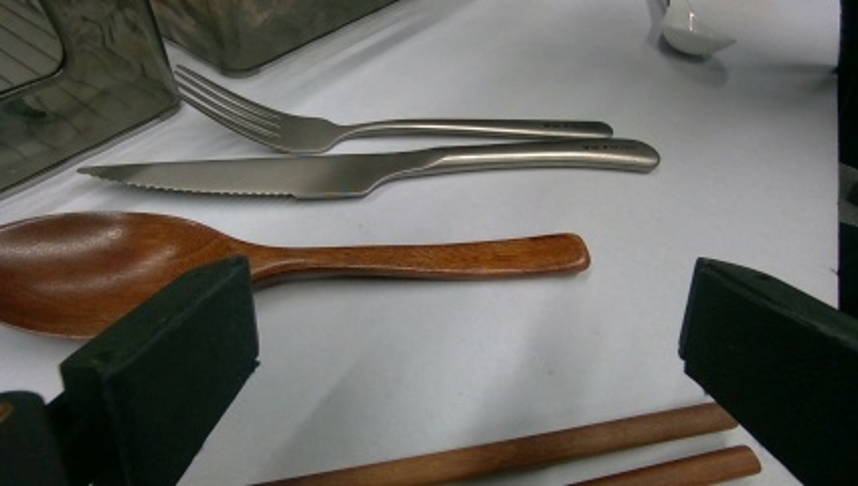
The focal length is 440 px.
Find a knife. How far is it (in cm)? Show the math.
Pixel: (314, 177)
Edge pixels: (141, 186), (658, 158)
Apparent size = √((658 - 141)² + (186 - 158)²) = 518 px
Real size ≈ 21.1 cm
Distance from the camera = focal length × real size / apparent size = 440 × 21.1 / 518 = 17.9 cm
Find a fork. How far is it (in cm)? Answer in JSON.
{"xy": [296, 134], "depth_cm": 18.0}
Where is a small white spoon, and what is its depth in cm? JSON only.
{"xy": [695, 39], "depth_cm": 26.7}
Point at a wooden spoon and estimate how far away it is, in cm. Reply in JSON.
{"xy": [88, 262], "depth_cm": 11.8}
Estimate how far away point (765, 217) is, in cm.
19.2
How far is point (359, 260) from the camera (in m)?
0.137
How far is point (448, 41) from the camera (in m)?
0.253
